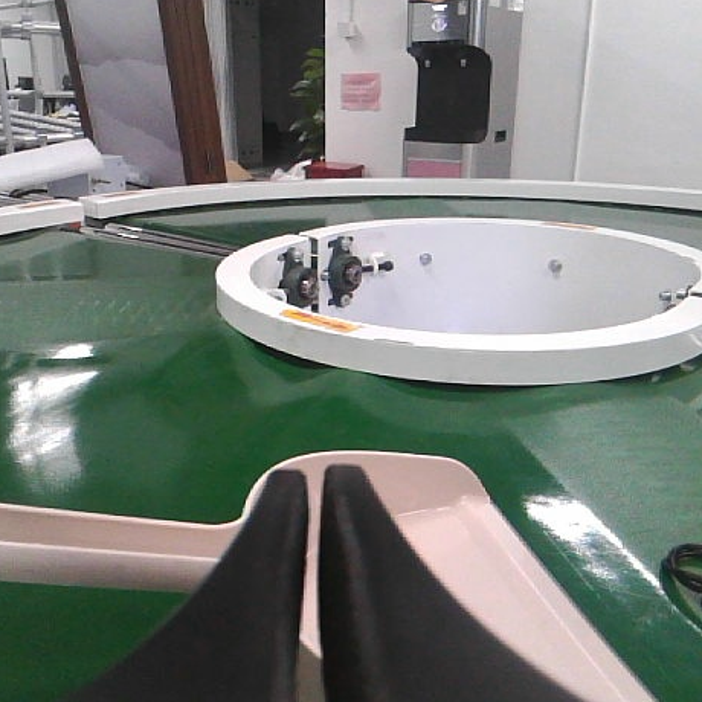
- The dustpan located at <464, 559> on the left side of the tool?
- No.
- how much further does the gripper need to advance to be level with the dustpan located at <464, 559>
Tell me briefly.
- Approximately 22.6 cm.
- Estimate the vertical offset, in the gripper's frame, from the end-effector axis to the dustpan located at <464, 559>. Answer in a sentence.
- It's 19.2 cm down.
